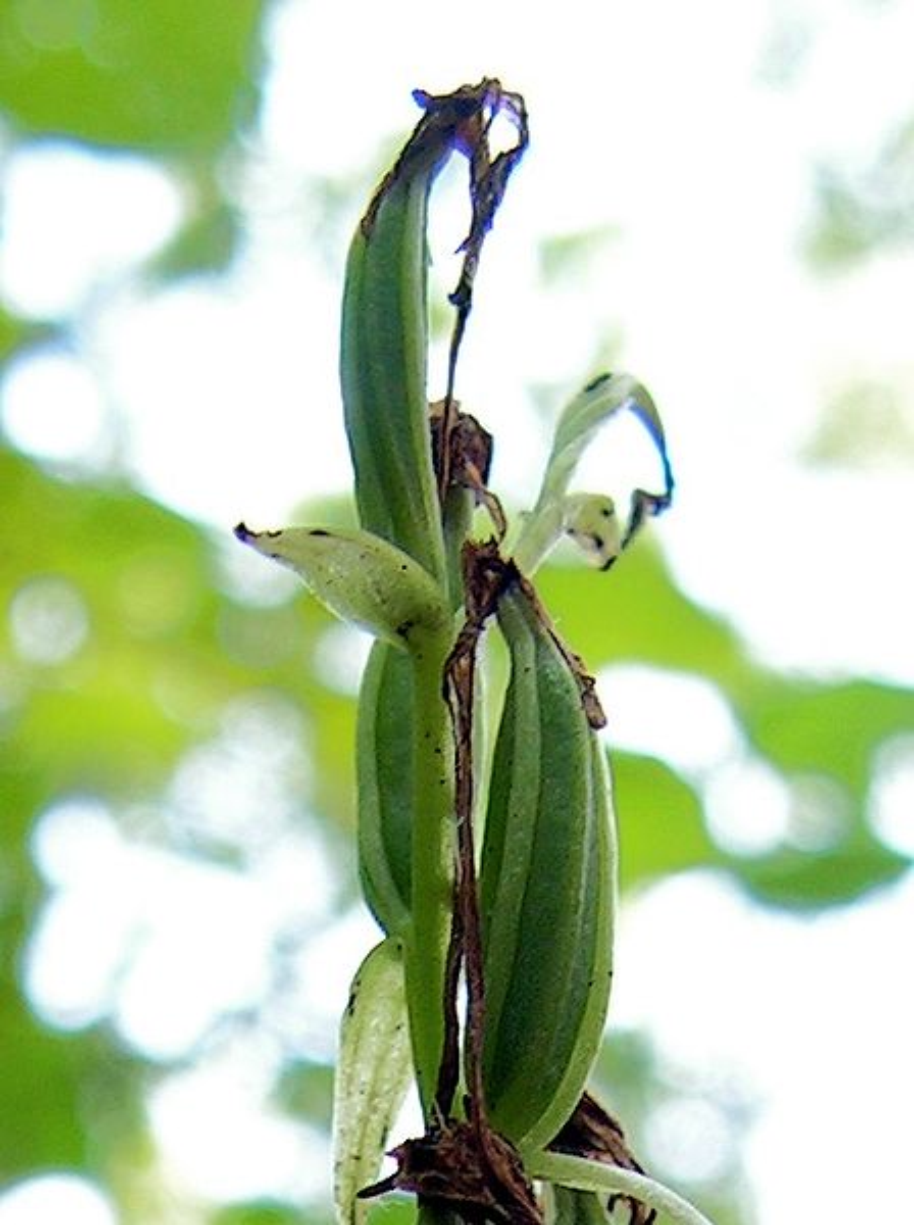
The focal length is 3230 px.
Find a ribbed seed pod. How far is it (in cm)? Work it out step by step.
Position in the image: (545, 889)
Endpoints: (525, 595), (541, 1142)
Size in pixels = √((541 - 525)² + (1142 - 595)²) = 547 px
Physical size ≈ 1.4 cm
Depth = focal length · physical size / size in pixels = 3230 · 1.4 / 547 = 8.3 cm
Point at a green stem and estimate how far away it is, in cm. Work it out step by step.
Position in the image: (431, 864)
Endpoints: (427, 1117), (439, 635)
Size in pixels = √((439 - 427)² + (1117 - 635)²) = 482 px
Physical size ≈ 1.2 cm
Depth = focal length · physical size / size in pixels = 3230 · 1.2 / 482 = 8.0 cm
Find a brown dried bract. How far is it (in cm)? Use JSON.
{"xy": [466, 458], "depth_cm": 9.0}
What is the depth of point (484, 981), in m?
0.08
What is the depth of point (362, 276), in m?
0.09
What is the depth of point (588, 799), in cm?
8.4
